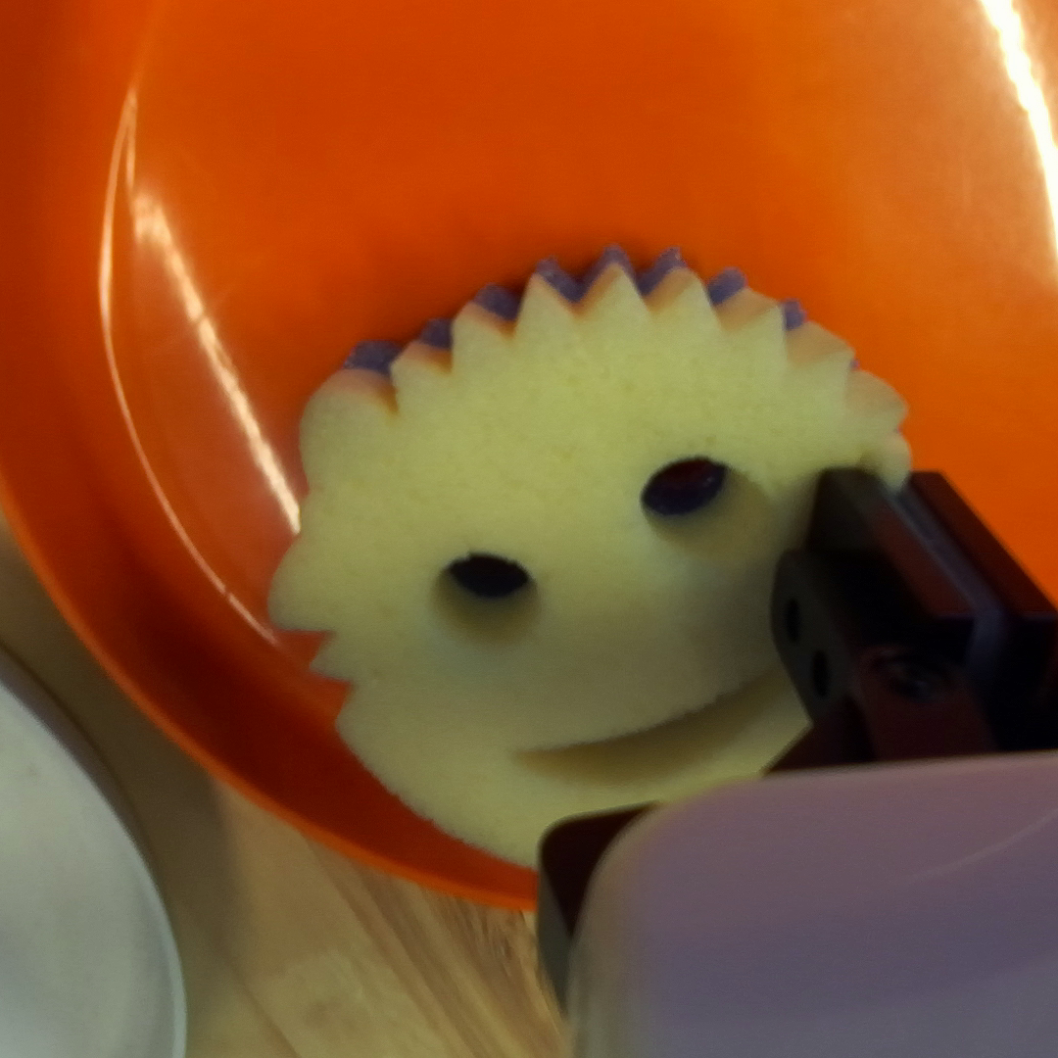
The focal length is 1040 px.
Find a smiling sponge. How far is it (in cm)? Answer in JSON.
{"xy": [568, 456], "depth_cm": 15.1}
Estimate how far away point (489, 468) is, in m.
0.15
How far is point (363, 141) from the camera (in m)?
0.18
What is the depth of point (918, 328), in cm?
19.1
